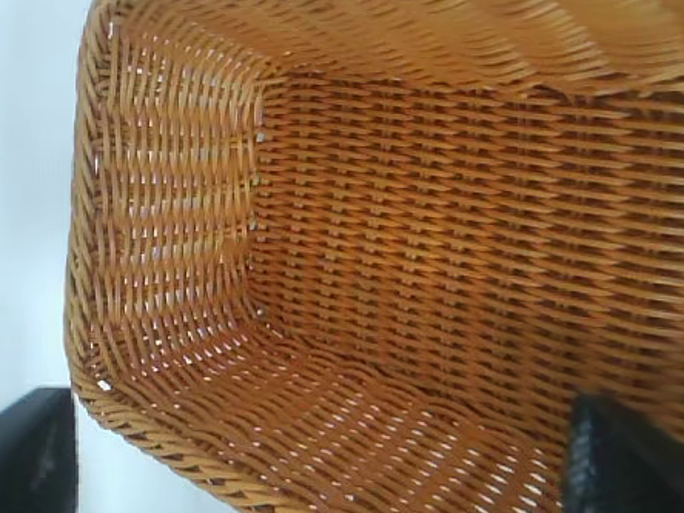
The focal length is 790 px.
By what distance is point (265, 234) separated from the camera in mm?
368

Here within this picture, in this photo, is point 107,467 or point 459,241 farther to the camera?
point 107,467

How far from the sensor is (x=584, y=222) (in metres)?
0.268

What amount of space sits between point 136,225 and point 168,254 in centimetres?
2.1

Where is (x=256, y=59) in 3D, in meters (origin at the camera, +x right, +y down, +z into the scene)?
(-0.038, -0.087, 0.345)

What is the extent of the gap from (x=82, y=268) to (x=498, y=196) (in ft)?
0.589

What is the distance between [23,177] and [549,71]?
38.5 cm

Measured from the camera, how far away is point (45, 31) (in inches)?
19.54

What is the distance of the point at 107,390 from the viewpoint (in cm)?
34.1

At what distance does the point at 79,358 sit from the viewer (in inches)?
13.62

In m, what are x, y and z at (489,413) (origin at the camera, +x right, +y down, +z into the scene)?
(0.054, 0.058, 0.295)

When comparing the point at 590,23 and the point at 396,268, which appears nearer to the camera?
the point at 590,23

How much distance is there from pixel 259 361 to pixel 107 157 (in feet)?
0.365

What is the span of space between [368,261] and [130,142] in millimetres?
116

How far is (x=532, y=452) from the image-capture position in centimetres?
28.2

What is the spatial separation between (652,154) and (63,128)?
1.183 feet

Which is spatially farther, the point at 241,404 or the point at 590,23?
the point at 241,404

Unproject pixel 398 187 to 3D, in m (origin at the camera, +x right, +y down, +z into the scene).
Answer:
(0.023, -0.028, 0.318)

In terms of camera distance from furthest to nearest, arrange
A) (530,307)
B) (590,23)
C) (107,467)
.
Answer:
(107,467) > (530,307) > (590,23)

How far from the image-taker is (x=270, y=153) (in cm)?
36.2

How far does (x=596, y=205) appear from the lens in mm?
266

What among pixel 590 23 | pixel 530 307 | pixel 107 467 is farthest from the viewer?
pixel 107 467

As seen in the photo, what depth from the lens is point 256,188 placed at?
368mm
